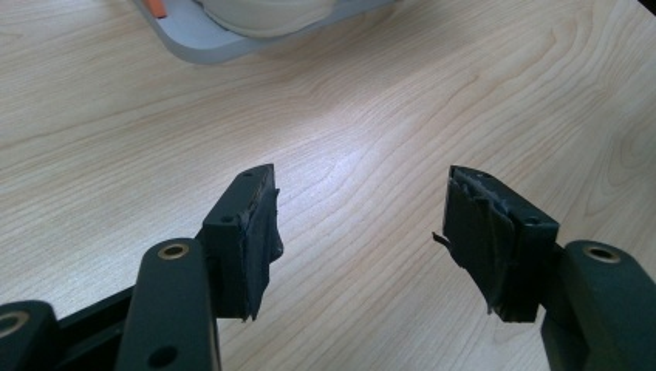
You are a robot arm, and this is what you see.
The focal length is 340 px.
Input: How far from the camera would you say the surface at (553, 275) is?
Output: 73 mm.
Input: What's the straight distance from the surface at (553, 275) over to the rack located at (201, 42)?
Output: 200 mm.
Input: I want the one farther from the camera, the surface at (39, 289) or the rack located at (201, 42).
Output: The rack located at (201, 42).
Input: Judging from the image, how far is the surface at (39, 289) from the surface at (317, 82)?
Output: 176 mm.
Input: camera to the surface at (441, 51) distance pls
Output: 267 mm.
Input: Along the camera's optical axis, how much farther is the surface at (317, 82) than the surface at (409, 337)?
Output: 51 mm.
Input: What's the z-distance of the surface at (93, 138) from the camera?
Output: 164 mm.
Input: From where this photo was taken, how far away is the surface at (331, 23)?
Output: 245 mm.
